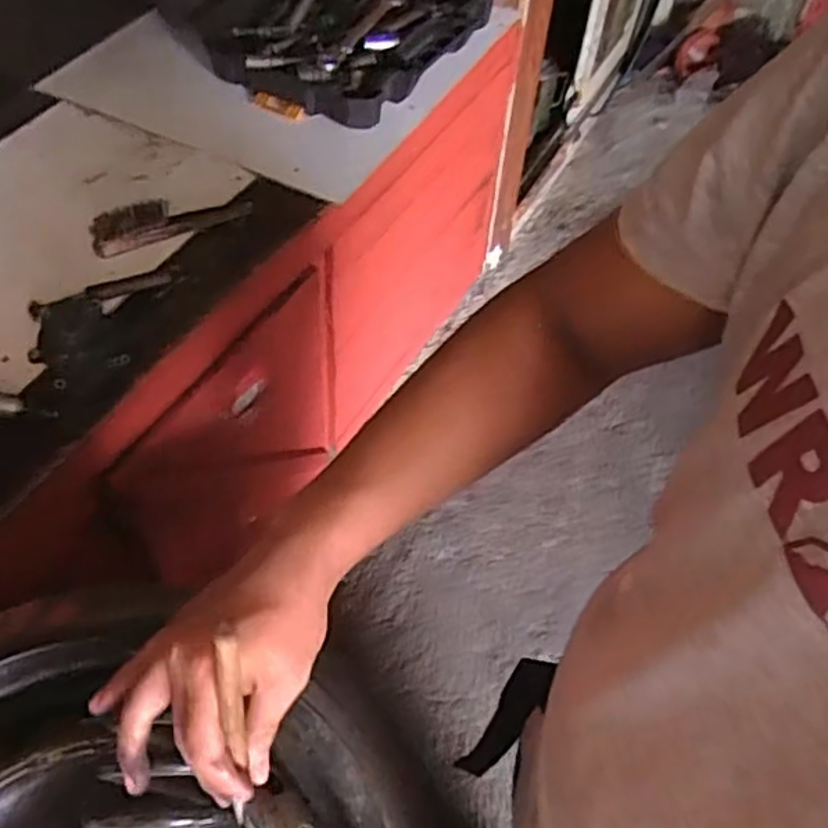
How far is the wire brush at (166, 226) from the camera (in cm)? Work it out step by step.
Edges: (91, 244), (248, 199)
Real size across the view: about 21.8 cm
Size in pixels = sqrt((248 - 91)^2 + (244 - 199)^2) = 163 px
Focal length: about 770 px
Distance = focal length * real size / size in pixels = 770 * 21.8 / 163 = 103.0 cm
